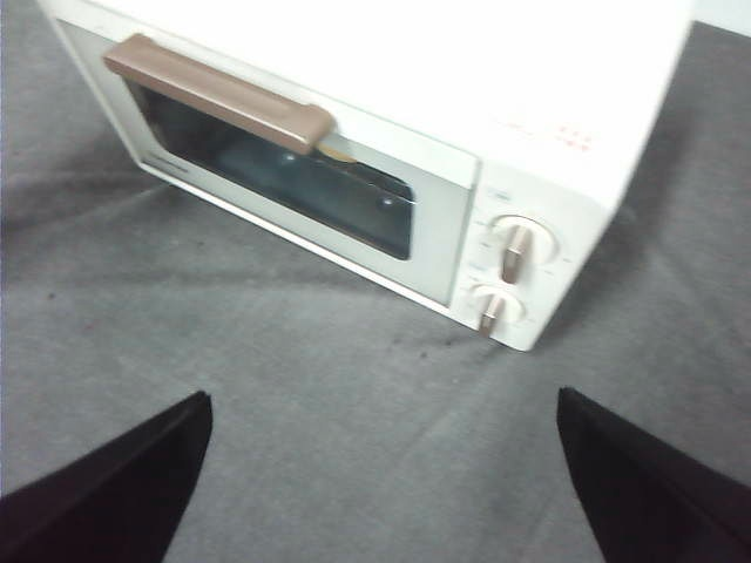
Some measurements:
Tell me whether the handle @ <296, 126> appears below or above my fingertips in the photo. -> Above.
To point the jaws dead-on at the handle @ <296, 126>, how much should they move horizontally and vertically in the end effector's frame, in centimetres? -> 4.6 cm left and 4.8 cm up.
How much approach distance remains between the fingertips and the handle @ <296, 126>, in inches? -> Approximately 7.0 in.
